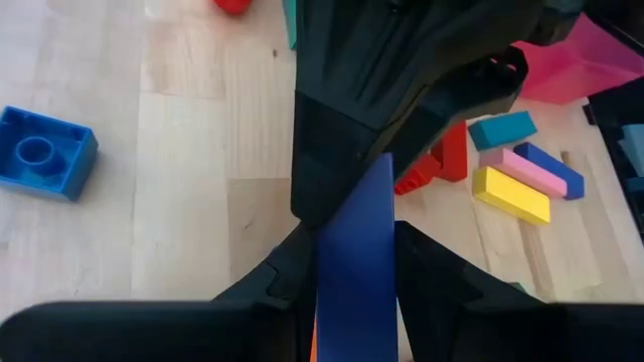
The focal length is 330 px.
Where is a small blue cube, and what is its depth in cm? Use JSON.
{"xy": [47, 146], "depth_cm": 14.0}
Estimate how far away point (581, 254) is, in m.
0.29
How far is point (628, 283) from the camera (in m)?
0.31
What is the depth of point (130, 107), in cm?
17.9
